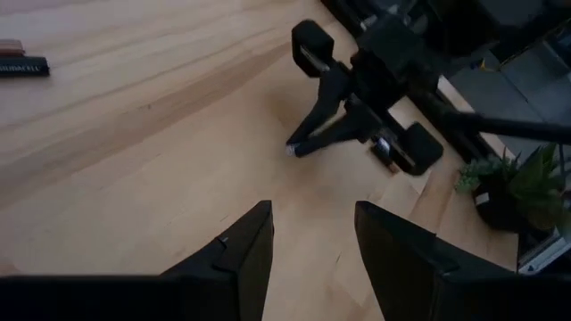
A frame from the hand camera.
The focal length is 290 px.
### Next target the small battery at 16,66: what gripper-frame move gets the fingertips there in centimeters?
Left by 20.6 cm; up by 5.0 cm; forward by 12.0 cm.

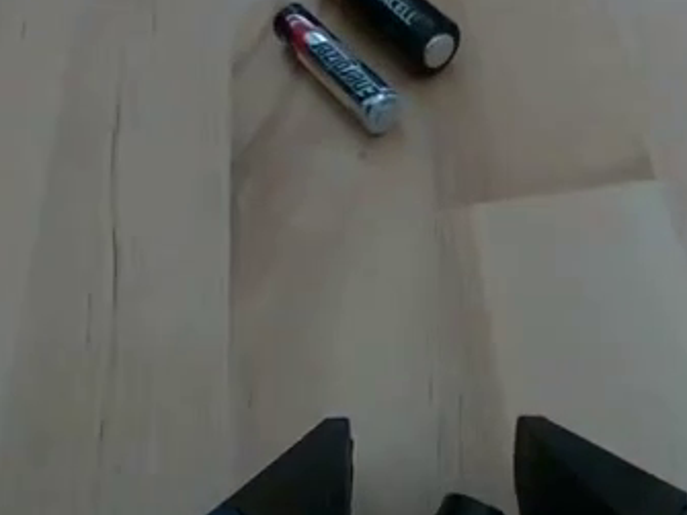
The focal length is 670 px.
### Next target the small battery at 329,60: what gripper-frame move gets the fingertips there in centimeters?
Left by 1.9 cm; up by 5.8 cm; forward by 7.3 cm.

